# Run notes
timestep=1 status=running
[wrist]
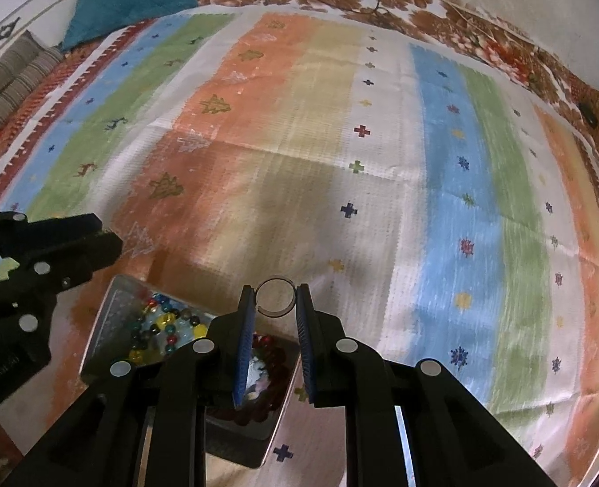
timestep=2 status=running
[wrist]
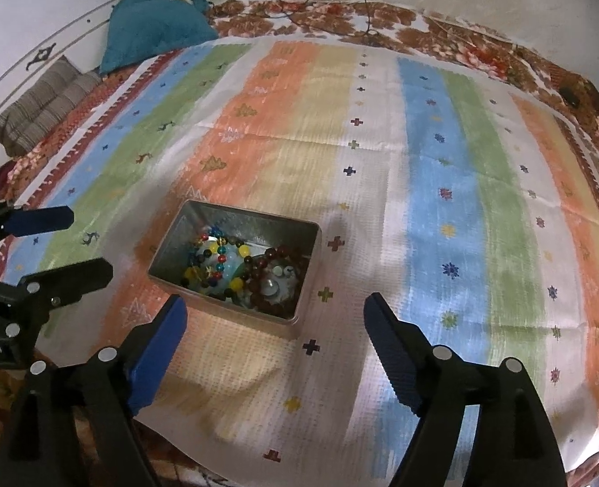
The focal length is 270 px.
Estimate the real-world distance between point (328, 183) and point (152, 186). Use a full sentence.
The Euclidean distance from point (328, 183) to point (152, 186) measures 25.3 cm.
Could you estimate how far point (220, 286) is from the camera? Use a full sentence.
The camera sees point (220, 286) at a depth of 28.0 cm.
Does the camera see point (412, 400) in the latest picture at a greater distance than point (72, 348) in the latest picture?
no
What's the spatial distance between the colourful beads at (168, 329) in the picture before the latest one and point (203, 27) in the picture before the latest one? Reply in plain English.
Straight-line distance, the colourful beads at (168, 329) in the picture before the latest one to point (203, 27) in the picture before the latest one: 57.5 cm.
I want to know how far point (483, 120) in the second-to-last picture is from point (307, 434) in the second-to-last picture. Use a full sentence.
The distance from point (483, 120) in the second-to-last picture to point (307, 434) in the second-to-last picture is 49.5 cm.
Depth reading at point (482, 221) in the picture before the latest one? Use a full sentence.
Looking through the camera, point (482, 221) in the picture before the latest one is about 27.0 cm away.
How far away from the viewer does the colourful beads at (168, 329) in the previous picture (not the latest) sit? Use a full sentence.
The colourful beads at (168, 329) in the previous picture (not the latest) is at a depth of 20.3 cm.
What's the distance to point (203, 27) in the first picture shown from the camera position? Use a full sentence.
Along the camera's viewing axis, point (203, 27) in the first picture shown is 41.5 cm out.
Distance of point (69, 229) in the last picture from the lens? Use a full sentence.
From the lens, point (69, 229) in the last picture is about 31.5 cm away.
